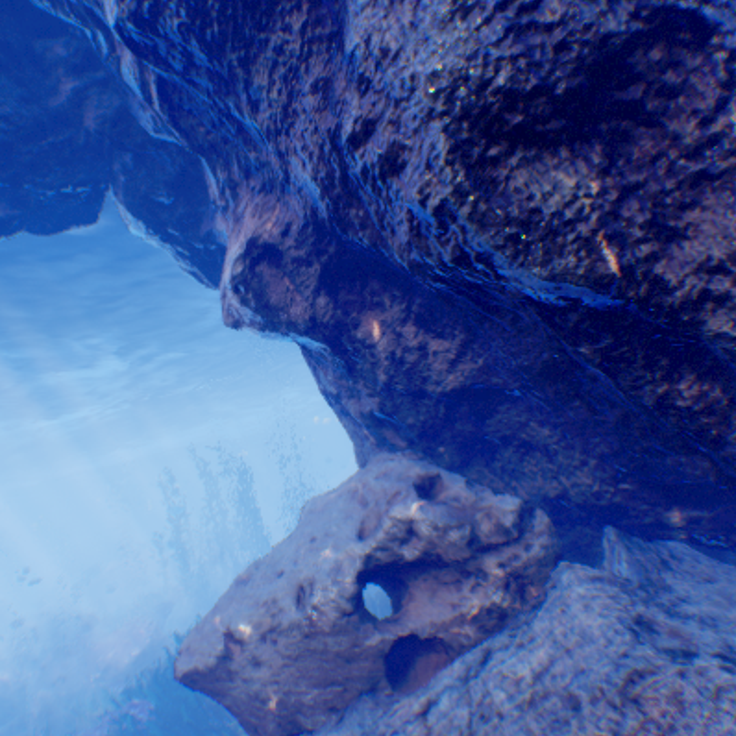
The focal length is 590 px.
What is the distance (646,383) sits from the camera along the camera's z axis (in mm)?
3932

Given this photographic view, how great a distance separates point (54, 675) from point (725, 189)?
83.5ft

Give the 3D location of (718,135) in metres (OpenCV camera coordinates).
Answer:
(1.80, -1.22, 3.32)

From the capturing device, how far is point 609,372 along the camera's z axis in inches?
158

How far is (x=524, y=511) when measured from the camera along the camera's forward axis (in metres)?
5.72

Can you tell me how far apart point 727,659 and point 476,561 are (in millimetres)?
1857

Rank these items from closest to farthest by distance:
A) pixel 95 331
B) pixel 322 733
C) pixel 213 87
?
pixel 213 87 → pixel 322 733 → pixel 95 331

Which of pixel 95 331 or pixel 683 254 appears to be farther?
pixel 95 331

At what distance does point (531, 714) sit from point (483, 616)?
1078 mm

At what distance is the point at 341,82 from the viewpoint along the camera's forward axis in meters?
3.97

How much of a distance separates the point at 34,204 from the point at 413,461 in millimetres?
5859

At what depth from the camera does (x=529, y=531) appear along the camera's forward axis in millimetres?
5617

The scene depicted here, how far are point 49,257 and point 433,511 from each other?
43.7ft

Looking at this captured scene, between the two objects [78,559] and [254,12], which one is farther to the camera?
[78,559]

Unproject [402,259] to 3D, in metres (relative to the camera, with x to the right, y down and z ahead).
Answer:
(0.22, -0.78, 4.29)

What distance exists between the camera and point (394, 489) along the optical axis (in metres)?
6.17

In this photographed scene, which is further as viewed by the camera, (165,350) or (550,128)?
(165,350)

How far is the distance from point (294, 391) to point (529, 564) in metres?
48.3

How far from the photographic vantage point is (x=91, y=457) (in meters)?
57.5

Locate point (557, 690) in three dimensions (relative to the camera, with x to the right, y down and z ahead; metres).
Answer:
(1.31, 2.29, 4.53)

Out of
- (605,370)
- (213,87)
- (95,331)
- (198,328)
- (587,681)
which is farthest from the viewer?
(198,328)

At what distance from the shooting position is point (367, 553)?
5.84 meters

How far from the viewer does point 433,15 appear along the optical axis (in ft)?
10.8
